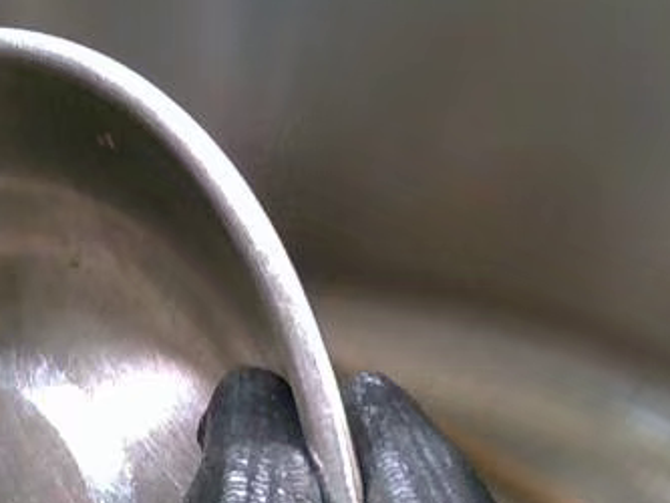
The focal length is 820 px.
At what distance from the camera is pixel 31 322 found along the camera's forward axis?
142 mm

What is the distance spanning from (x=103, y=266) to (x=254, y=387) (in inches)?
2.32

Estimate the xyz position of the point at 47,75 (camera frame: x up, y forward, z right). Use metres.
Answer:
(0.026, 0.117, -0.042)

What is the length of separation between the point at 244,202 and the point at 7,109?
61 millimetres

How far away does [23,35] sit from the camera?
11.8 centimetres

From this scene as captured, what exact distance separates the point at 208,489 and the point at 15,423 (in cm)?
8.0

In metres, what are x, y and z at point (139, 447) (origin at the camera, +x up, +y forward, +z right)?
(-0.031, 0.122, -0.030)

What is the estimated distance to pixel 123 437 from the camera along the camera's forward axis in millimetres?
124

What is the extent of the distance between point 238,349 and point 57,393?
0.132 feet

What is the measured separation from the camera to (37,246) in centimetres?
14.2

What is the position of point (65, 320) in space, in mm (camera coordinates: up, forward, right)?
(-12, 138, -47)

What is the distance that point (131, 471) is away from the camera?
121mm

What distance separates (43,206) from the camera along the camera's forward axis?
0.458 feet

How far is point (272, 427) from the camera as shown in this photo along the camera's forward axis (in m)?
0.078

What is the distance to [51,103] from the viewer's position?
0.400 ft

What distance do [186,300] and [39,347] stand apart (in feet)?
0.116

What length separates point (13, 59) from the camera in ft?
0.390
